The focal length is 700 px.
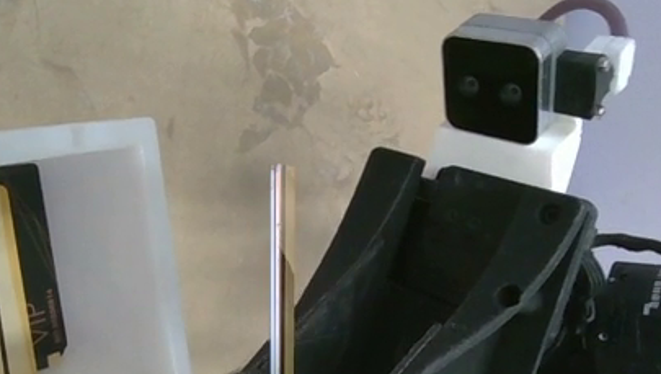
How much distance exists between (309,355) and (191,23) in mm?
232

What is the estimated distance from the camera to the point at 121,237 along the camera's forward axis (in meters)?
0.30

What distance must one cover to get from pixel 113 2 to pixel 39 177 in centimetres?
10.1

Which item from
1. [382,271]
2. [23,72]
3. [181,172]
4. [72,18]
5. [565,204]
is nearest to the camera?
[565,204]

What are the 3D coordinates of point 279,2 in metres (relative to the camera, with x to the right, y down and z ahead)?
(-0.033, -0.115, 0.459)

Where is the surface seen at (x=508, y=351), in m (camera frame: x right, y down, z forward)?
(0.059, 0.055, 0.230)

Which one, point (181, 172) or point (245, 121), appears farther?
point (245, 121)

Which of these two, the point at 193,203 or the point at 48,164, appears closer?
the point at 48,164

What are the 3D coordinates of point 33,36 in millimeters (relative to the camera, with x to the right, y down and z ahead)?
(-133, -66, 320)

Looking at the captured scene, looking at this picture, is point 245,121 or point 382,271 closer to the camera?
point 382,271

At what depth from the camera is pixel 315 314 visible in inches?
9.14

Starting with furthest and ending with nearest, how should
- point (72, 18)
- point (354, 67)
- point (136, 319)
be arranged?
point (354, 67) > point (72, 18) > point (136, 319)

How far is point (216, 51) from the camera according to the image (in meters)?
0.41

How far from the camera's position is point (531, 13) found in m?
0.81

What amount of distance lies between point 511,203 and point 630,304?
3.75 inches

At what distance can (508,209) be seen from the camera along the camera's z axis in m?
0.25

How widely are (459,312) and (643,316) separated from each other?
125mm

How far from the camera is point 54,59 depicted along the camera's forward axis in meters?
0.33

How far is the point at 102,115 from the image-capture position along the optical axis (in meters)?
0.35

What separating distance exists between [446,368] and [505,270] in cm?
3.9

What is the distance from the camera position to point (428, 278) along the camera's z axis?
10.29 inches

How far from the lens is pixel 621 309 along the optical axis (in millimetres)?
306

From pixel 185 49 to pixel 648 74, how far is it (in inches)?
26.65
